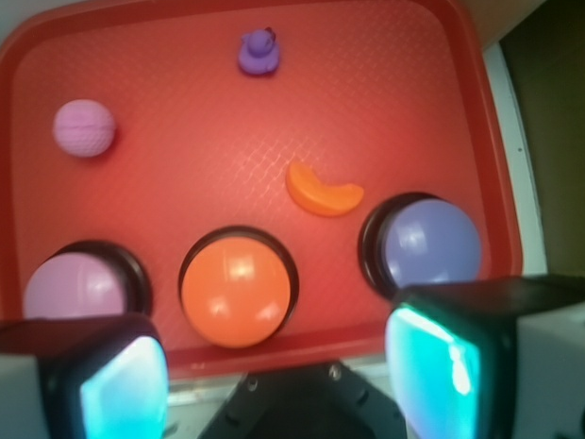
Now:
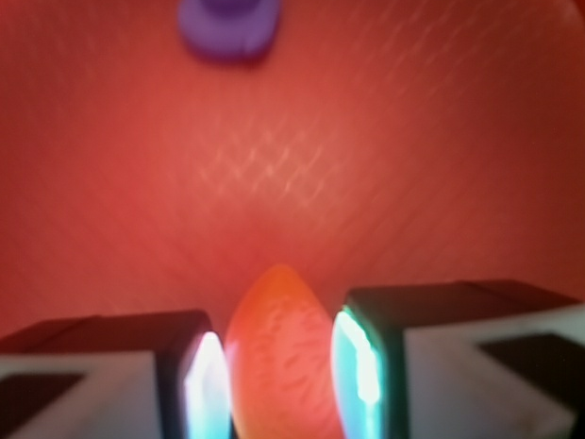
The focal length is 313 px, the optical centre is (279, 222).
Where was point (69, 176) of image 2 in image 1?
[189, 129]
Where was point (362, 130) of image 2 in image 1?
[322, 101]
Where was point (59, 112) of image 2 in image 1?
[183, 102]
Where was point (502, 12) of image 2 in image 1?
[386, 40]
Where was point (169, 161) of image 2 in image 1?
[236, 120]
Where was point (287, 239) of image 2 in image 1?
[292, 151]
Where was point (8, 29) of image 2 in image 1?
[151, 64]
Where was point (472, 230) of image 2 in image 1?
[381, 143]
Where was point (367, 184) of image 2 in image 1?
[327, 124]
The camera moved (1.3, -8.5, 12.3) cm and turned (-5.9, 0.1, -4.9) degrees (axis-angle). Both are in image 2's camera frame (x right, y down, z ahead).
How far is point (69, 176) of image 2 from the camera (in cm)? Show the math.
Match in image 1: (189, 129)
Lens distortion: too large to triangulate
Depth ≈ 10.8 cm
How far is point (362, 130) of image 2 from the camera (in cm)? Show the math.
Match in image 1: (322, 101)
Lens distortion: small
With the camera's turn undone = (322, 101) rotated by (5.9, -0.1, 4.9) degrees = (335, 67)
Parallax in y = 67 - 130 = -63 px
Pixels from centre = 67 - 222 = -155 px
Depth = (focal length × move down - pixels from centre × move ahead) / parallax = (313 × (-8.5) - (-155) × 12.3) / (-63) = (-2660.5 - (-1906.5)) / (-63) = -754 / (-63) = 12.0 cm
